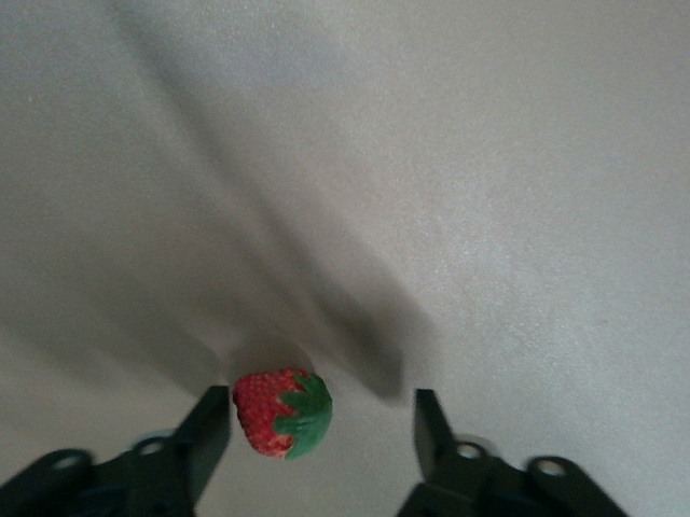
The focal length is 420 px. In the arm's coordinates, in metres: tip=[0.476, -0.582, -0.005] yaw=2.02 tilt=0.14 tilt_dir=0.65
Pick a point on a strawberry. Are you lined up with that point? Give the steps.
Strawberry: at (283, 414)
Going straight down, the gripper lands at: (322, 420)
Gap right in the picture ≈ -0.011 m
Gap up in the picture ≈ 0.019 m
Picture right, in the arm's axes = (cos(yaw), sin(yaw)) = (cos(2.02), sin(2.02)) = (-0.434, 0.901)
Picture up, in the arm's axes = (-sin(yaw), cos(yaw)) = (-0.901, -0.434)
Move = gap right · picture right + gap up · picture up = -0.011 · (-0.434, 0.901) + 0.019 · (-0.901, -0.434) = (-0.012, -0.018) m
Target = tip + move = (0.476, -0.582) + (-0.012, -0.018) = (0.464, -0.600) m
Length of the move = √((-0.012)² + (-0.018)²) = 0.022 m
Lined up (within 0.02 m)? 0.022 ≥ 0.02, so no
